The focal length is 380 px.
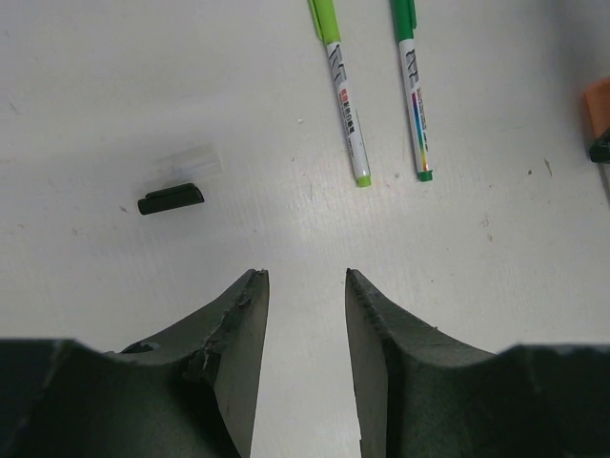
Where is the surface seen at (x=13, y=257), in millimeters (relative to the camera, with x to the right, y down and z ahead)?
(-193, 16, 245)

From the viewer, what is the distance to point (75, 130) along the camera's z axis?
24.2cm

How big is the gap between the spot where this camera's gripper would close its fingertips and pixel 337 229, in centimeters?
12.9

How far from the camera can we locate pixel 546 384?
31 millimetres

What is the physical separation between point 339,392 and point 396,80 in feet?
0.780

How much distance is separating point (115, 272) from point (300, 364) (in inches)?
5.83

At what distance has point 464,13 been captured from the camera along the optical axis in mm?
270

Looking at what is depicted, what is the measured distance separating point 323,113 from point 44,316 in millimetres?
238

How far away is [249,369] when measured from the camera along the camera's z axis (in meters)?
0.106

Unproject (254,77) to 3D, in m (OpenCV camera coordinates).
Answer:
(-0.034, -0.106, 0.254)

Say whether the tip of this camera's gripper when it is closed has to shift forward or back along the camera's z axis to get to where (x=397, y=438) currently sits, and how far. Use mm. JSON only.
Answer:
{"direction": "back", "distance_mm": 82}

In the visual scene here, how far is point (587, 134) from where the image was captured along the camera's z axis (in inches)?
11.62

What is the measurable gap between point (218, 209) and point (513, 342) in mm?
259

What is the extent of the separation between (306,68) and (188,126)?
0.091 m

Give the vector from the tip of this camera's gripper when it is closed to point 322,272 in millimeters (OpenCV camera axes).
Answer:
(13, 11, 127)

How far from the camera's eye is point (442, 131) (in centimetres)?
27.8

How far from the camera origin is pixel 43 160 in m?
0.241

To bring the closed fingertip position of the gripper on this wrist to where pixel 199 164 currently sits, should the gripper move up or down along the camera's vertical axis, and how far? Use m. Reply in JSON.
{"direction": "up", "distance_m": 0.065}

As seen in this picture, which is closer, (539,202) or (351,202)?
(351,202)

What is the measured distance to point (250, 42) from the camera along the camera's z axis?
25.1 centimetres

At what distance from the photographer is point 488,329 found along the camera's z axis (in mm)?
302

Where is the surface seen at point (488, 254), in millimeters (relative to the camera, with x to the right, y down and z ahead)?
(145, 17, 294)

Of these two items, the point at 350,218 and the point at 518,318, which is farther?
the point at 518,318

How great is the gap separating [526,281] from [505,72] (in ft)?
0.543

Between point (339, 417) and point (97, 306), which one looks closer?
point (97, 306)
